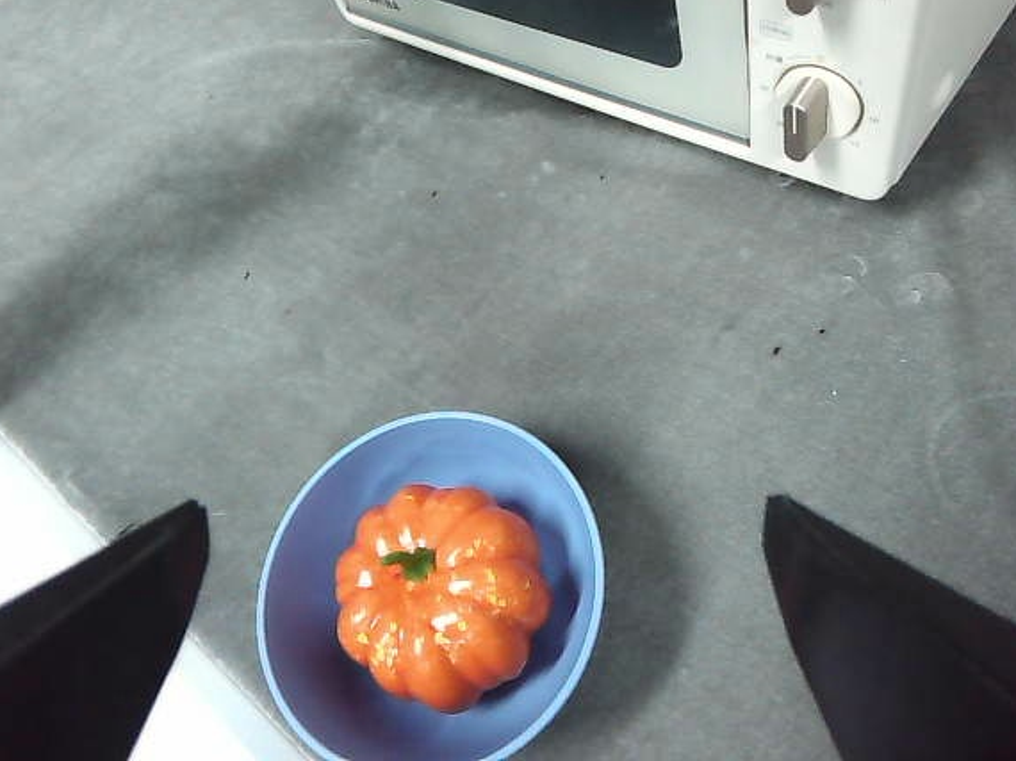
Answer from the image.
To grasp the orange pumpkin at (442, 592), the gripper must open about 0.076 meters.
